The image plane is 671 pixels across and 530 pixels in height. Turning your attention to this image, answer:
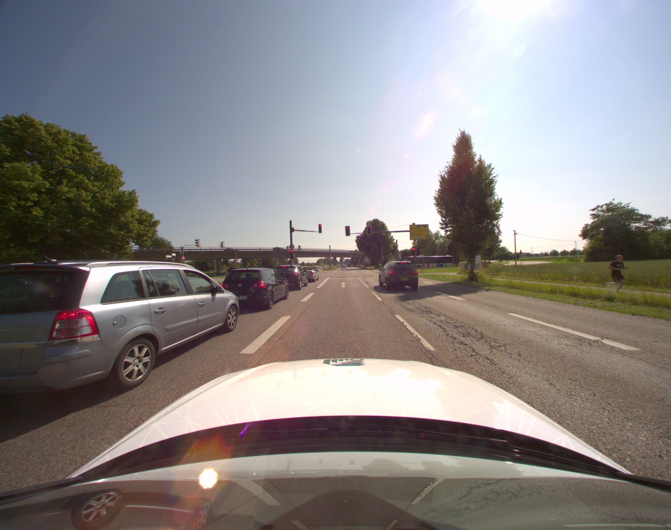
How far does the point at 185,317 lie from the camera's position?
4.22 m

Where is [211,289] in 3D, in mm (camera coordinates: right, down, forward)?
(-2568, 506, 5005)

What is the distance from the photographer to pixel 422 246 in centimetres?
6801

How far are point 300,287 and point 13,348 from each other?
12993 millimetres

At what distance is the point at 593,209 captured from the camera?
58974 mm

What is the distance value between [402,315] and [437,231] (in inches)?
2664

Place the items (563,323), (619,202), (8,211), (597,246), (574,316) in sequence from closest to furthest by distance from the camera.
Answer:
(563,323) < (574,316) < (8,211) < (597,246) < (619,202)

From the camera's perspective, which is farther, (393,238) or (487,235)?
(393,238)

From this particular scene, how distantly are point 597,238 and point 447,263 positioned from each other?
2421 centimetres

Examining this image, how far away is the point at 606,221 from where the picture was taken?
136 feet

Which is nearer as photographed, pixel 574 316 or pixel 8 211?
pixel 574 316

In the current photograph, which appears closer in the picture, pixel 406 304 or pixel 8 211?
pixel 406 304

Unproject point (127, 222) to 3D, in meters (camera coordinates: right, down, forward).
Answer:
(-19.00, -3.64, 22.41)

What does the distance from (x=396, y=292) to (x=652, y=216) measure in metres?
54.5

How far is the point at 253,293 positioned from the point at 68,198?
71.4 ft

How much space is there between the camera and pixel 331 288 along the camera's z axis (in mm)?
16017

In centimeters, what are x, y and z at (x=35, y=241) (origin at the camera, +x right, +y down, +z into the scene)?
(-2179, -159, 1797)

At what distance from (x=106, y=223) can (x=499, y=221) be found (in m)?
32.4

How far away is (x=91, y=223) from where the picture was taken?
20035mm

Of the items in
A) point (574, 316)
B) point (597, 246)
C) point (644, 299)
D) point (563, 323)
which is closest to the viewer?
point (563, 323)

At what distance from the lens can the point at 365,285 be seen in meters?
17.2

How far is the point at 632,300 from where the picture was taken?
9390 millimetres

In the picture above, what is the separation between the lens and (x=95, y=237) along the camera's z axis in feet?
80.7
